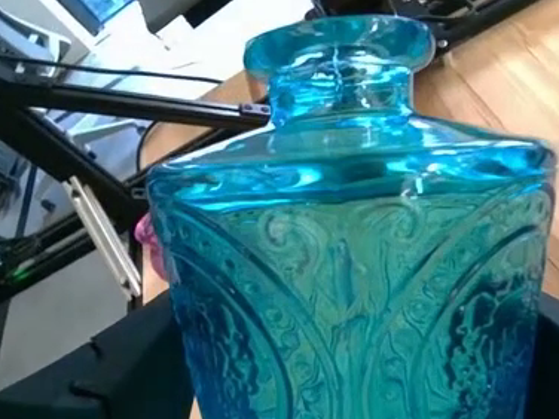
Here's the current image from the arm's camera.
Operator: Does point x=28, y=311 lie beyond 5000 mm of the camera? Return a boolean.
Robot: false
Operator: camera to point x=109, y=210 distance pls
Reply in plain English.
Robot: By my estimate, point x=109, y=210 is 588 mm from the camera.
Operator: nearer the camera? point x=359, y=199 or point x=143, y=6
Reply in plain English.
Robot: In this photo, of point x=359, y=199 and point x=143, y=6, the one closer to the camera is point x=359, y=199.
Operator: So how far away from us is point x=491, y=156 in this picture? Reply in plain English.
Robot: Relative to the camera, point x=491, y=156 sits at a depth of 61 mm.
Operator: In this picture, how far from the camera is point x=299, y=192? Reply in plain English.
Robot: Relative to the camera, point x=299, y=192 sits at a depth of 61 mm.
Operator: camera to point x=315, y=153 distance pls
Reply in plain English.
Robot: The z-distance from the camera to point x=315, y=153 is 63 mm.
